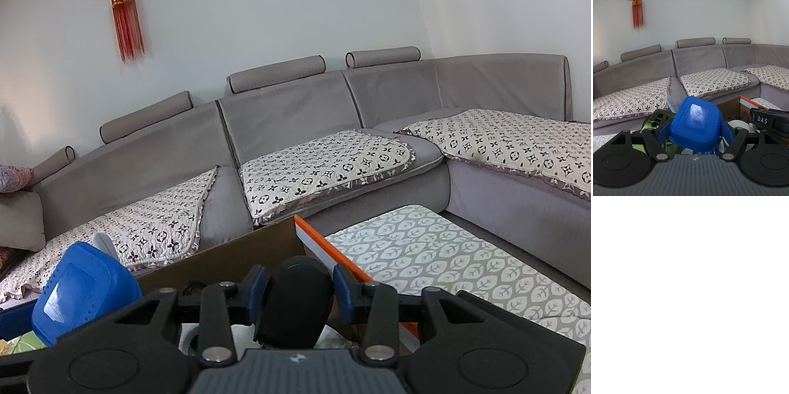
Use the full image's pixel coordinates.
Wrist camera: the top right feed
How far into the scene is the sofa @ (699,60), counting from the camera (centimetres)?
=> 134.9 cm
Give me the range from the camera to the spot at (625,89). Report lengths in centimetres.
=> 121.4 cm
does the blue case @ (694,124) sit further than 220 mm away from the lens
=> no
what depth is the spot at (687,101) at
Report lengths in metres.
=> 0.139 m
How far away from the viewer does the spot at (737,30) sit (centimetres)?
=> 141.0 cm
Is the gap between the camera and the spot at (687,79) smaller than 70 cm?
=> no
